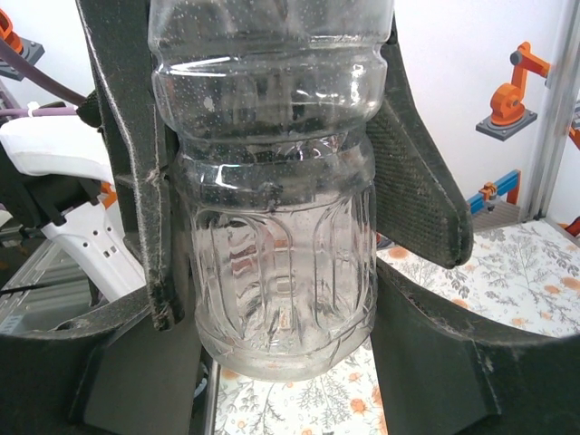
In terms of depth, which comes first from the camera: pixel (x=420, y=373) or pixel (x=549, y=362)? Pixel (x=549, y=362)
Tell me the distance from the camera to pixel (x=154, y=344). Approx. 0.085 m
How far is pixel (x=260, y=174) to pixel (x=232, y=181)? Approx. 0.007 m
Which is more close to camera, pixel (x=79, y=169) or pixel (x=260, y=174)? Pixel (x=260, y=174)
Check if pixel (x=472, y=26) is closer to camera than pixel (x=232, y=181). Yes or no? No
Estimate the distance that separates pixel (x=472, y=26) and pixel (x=79, y=169). Approx. 0.665 m
